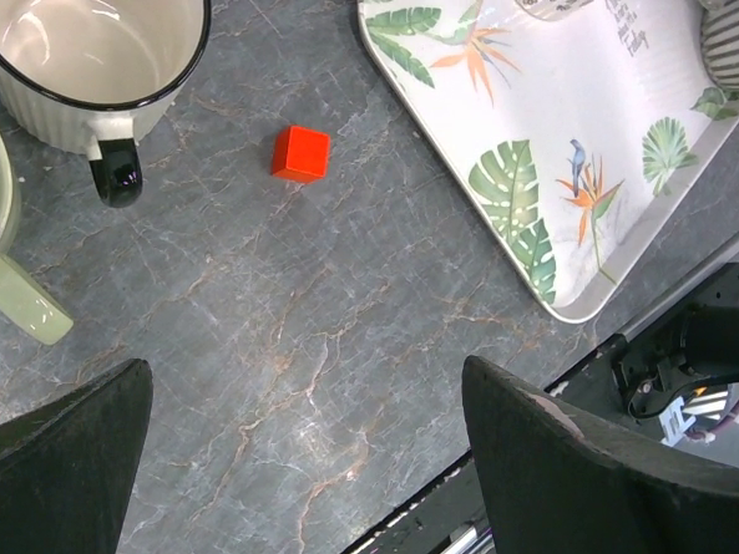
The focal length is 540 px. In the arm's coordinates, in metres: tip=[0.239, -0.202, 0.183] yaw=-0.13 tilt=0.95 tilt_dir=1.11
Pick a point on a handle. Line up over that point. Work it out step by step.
Handle: pixel (4, 280)
Spot straight below the gripper: (183, 334)
Error right in the image ≈ -0.082 m
Error up in the image ≈ 0.028 m
Image right, in the arm's axes = (cos(yaw), sin(yaw)) = (cos(-0.13), sin(-0.13)) = (0.992, -0.130)
Image up, in the arm's axes = (-sin(yaw), cos(yaw)) = (0.130, 0.992)
Move = error right × image right + error up × image up = -0.082 × (0.992, -0.130) + 0.028 × (0.130, 0.992) = (-0.078, 0.038) m
Goal = tip + move = (0.239, -0.202) + (-0.078, 0.038) = (0.161, -0.164) m
Length of the move = √((-0.078)² + 0.038²) = 0.087 m
Lined up already (within 0.02 m)? 0.087 ≥ 0.02, so no
